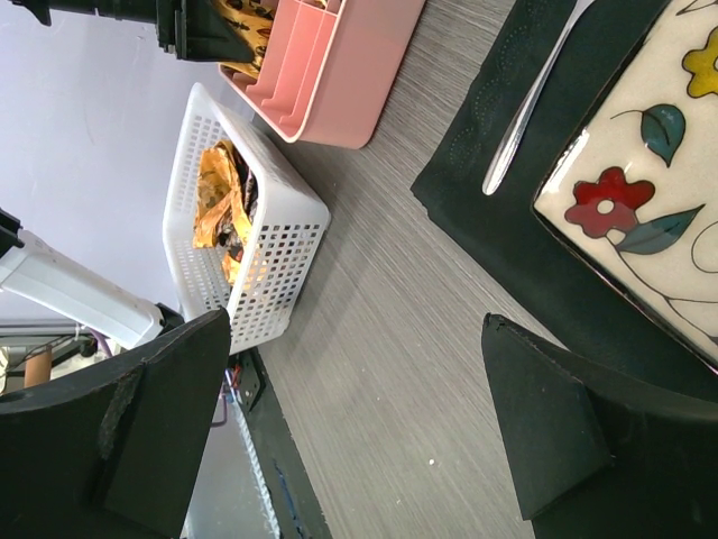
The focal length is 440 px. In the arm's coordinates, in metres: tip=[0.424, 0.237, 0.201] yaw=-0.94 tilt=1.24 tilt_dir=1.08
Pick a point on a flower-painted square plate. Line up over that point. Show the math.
Flower-painted square plate: pixel (629, 195)
Going straight down, the gripper lands at: (585, 328)
Error right in the image: about 0.032 m
Error up in the image: about 0.071 m
Image right, in the arm's axes = (cos(yaw), sin(yaw)) = (cos(-0.94), sin(-0.94)) = (0.590, -0.808)
Image up, in the arm's axes = (-sin(yaw), cos(yaw)) = (0.808, 0.590)
Move = error right * image right + error up * image up = 0.032 * (0.590, -0.808) + 0.071 * (0.808, 0.590) = (0.076, 0.016) m
Goal = tip + move = (0.424, 0.237) + (0.076, 0.016) = (0.500, 0.253) m
Distance to move = sqrt(0.076^2 + 0.016^2) = 0.078 m
Lined up before the move (within 0.02 m)? 0.078 >= 0.02, so no
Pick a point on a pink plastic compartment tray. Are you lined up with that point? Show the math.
Pink plastic compartment tray: pixel (332, 58)
Going straight down, the gripper lands at: (585, 328)
Error right in the image: about -0.160 m
Error up in the image: about 0.223 m
Image right, in the arm's axes = (cos(yaw), sin(yaw)) = (cos(-0.94), sin(-0.94)) = (0.590, -0.808)
Image up, in the arm's axes = (-sin(yaw), cos(yaw)) = (0.808, 0.590)
Move = error right * image right + error up * image up = -0.160 * (0.590, -0.808) + 0.223 * (0.808, 0.590) = (0.086, 0.261) m
Goal = tip + move = (0.424, 0.237) + (0.086, 0.261) = (0.510, 0.498) m
Distance to move = sqrt(0.086^2 + 0.261^2) = 0.275 m
Lined up (within 0.02 m)? 0.275 >= 0.02, so no
